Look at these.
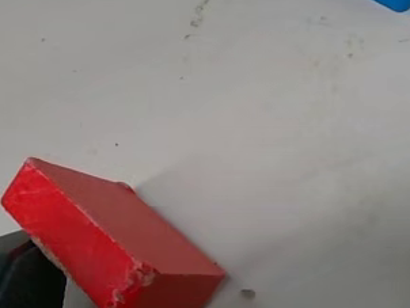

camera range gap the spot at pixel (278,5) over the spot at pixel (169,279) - 66 millimetres
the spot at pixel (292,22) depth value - 140 millimetres
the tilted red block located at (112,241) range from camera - 73 millimetres
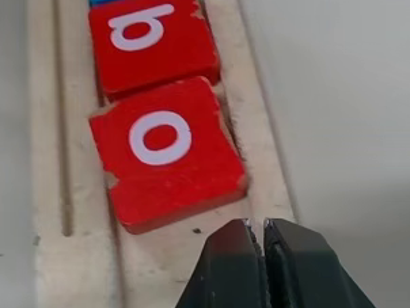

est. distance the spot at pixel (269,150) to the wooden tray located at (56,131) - 56 millimetres
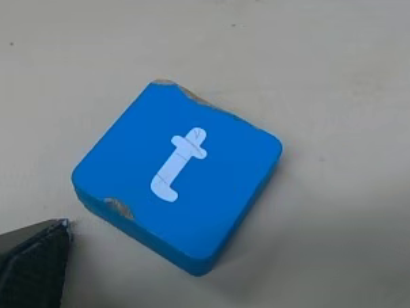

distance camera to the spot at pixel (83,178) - 100 millimetres
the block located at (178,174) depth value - 101 millimetres
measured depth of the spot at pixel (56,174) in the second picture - 134 millimetres
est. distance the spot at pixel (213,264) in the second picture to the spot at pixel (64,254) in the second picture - 59 millimetres
